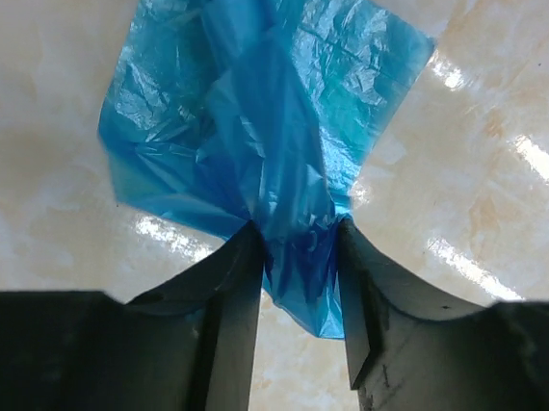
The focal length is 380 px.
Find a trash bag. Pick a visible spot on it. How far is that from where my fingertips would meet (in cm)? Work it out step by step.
Where the fingertips would meet: pixel (299, 229), depth ≈ 14.9 cm
Trash bag: pixel (264, 113), depth ≈ 12.6 cm
Ahead = object depth - fingertip depth = 12.6 - 14.9 = -2.3 cm
Right of the fingertips ≈ -1.2 cm
Down from the fingertips ≈ -4.2 cm
Total distance = √(ahead² + right² + down²) = √((-2.3)² + (-1.2)² + (-4.2)²) = 4.9 cm
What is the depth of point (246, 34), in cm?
13.6
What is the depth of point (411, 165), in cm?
18.4
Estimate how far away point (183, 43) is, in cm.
14.7
